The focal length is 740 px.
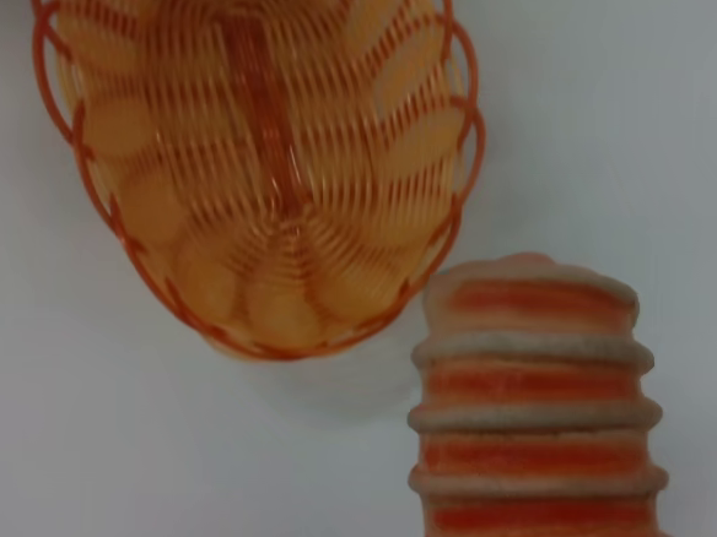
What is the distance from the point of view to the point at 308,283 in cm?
25.9

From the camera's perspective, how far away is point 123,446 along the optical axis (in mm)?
256

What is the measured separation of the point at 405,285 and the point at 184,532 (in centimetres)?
11.3

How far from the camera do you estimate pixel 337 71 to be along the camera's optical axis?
0.910 feet

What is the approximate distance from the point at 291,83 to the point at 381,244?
0.069m

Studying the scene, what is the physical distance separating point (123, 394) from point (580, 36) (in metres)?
0.230

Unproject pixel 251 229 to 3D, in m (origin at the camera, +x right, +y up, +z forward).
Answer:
(-0.038, 0.014, 0.262)

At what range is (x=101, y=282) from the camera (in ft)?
0.870

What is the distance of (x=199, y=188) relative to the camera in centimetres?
26.1

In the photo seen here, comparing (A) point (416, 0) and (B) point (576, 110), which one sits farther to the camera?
(B) point (576, 110)

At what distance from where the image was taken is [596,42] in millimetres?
313

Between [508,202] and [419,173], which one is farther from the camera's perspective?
[508,202]

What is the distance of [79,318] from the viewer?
262 millimetres

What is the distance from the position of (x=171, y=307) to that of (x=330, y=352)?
0.050 metres

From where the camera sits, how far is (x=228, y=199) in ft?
0.863

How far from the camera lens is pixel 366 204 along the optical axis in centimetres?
27.0

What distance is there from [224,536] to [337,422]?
0.176 ft

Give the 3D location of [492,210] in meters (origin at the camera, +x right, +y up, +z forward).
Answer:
(0.053, 0.023, 0.292)

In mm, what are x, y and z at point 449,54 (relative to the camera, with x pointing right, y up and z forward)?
(31, 74, 256)

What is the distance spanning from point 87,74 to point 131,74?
0.023 meters

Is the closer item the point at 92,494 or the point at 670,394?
the point at 92,494
